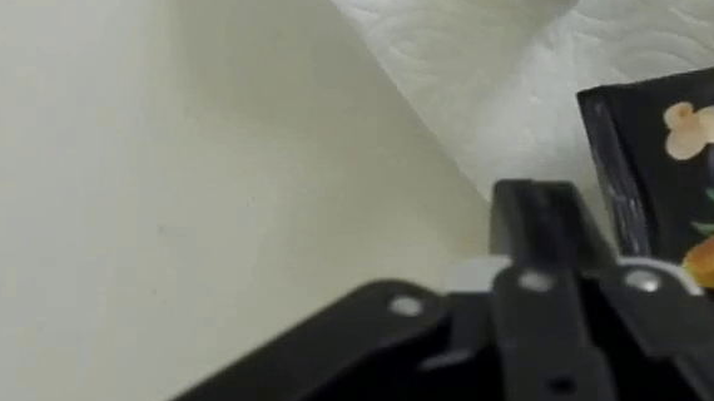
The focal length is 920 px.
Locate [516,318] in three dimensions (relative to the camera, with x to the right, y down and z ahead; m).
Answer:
(0.020, 0.015, 0.118)

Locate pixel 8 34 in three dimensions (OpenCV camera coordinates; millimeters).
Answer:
(-139, -67, 365)

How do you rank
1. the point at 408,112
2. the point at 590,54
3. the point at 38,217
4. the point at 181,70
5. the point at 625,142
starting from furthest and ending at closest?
the point at 38,217
the point at 181,70
the point at 408,112
the point at 590,54
the point at 625,142

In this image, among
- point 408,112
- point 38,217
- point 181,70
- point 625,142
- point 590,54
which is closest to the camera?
point 625,142

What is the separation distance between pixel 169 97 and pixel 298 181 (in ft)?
0.197

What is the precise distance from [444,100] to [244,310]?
0.115 m

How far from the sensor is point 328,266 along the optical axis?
1.125 feet

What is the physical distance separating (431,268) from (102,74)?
148 mm

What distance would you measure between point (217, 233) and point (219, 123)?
43 millimetres

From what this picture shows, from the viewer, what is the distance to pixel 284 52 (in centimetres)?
33.3

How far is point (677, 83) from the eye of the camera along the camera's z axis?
26.6cm

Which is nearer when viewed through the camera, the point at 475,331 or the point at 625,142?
the point at 475,331

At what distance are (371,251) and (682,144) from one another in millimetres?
122

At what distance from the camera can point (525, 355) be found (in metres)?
0.105

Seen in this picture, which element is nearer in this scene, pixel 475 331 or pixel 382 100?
pixel 475 331

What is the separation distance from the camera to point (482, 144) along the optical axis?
1.009ft

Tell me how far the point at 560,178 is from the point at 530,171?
0.010 m

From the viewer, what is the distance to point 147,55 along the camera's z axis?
34.9 centimetres

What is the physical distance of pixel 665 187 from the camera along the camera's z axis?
0.256m

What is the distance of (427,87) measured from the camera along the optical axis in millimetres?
308

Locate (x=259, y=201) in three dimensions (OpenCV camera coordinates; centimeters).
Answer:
(-3.6, 0.0, 34.6)

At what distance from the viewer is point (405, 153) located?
32.7 centimetres

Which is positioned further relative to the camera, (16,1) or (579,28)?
(16,1)
